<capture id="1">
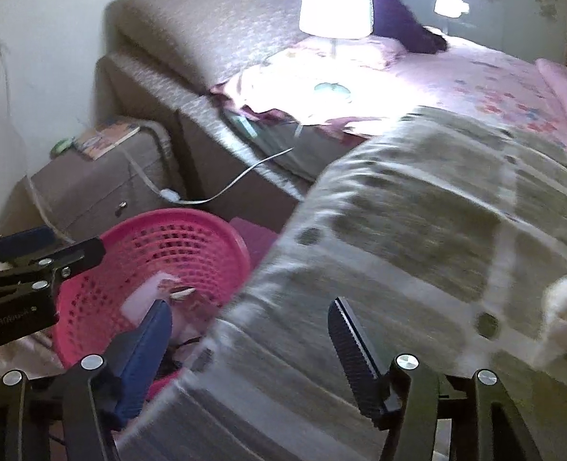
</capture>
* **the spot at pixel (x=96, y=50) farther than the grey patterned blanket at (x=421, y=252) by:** 598 mm
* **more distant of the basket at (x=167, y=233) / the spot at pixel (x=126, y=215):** the spot at pixel (x=126, y=215)
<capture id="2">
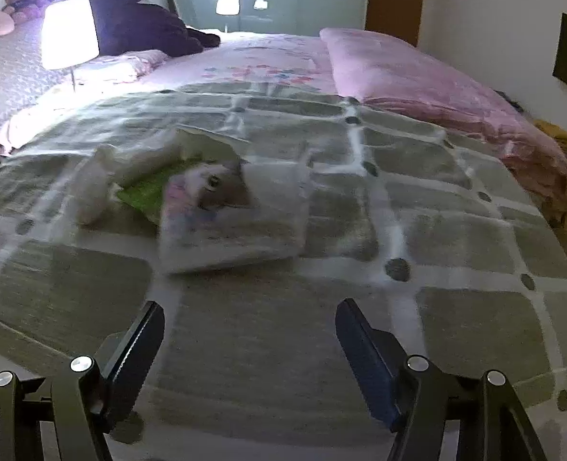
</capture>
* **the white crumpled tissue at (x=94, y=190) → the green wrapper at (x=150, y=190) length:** 41 mm
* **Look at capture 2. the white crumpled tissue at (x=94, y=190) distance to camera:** 151 mm
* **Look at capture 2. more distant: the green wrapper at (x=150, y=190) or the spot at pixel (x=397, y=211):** the spot at pixel (x=397, y=211)
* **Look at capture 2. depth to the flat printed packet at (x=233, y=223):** 137 mm
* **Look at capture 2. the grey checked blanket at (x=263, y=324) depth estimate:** 131 mm
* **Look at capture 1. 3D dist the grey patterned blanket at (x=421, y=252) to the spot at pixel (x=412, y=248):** 6 mm
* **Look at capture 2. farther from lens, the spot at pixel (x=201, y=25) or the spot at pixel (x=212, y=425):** the spot at pixel (x=201, y=25)
